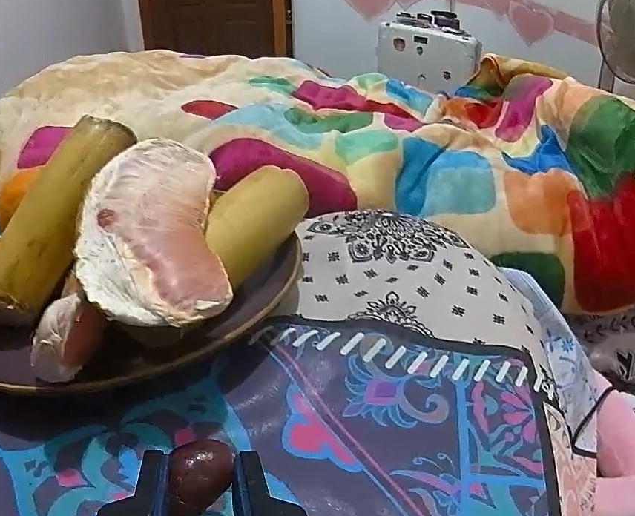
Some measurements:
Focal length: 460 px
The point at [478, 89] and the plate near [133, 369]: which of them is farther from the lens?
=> point at [478, 89]
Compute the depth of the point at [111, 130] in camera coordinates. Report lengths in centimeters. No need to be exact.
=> 20
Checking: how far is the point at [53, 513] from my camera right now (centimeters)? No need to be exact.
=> 11
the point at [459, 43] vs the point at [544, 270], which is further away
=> point at [459, 43]
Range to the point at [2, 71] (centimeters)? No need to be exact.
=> 141
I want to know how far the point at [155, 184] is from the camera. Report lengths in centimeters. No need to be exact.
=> 17
